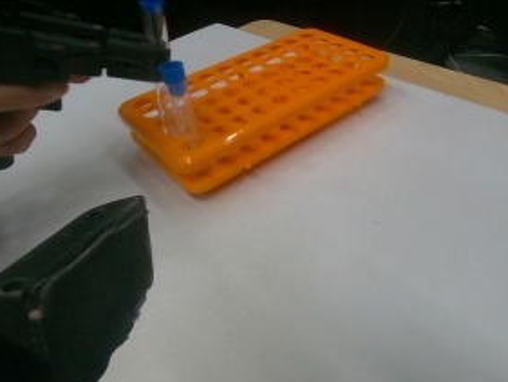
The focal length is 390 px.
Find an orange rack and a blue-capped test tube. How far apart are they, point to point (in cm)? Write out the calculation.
Orange rack: at (281, 89), depth ≈ 35.5 cm
Blue-capped test tube: at (176, 105), depth ≈ 27.3 cm
Gap in the image plane ≈ 7.6 cm
Depth gap = 35.5 - 27.3 = 8.2 cm
Distance = √(gap in the image plane² + depth gap²) = √(7.6² + 8.2²) = 11.2 cm
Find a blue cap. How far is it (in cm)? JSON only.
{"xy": [170, 67], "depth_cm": 25.7}
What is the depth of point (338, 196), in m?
0.316
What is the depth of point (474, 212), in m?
0.294
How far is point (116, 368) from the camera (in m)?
0.223
